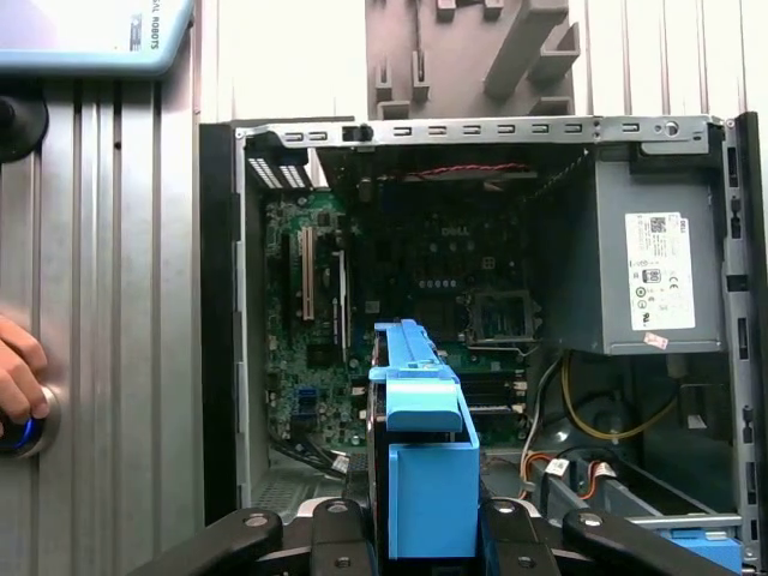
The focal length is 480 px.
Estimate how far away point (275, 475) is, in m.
0.424
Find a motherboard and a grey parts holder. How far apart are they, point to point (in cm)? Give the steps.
Motherboard: at (388, 255), depth ~ 45.3 cm
Grey parts holder: at (447, 59), depth ~ 47.4 cm
Gap in the image plane ~ 20.7 cm
Depth gap = 47.4 - 45.3 = 2.1 cm
Distance = sqrt(gap in the image plane**2 + depth gap**2) = sqrt(20.7**2 + 2.1**2) = 20.8 cm
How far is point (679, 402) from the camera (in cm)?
31.5
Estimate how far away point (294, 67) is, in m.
0.480
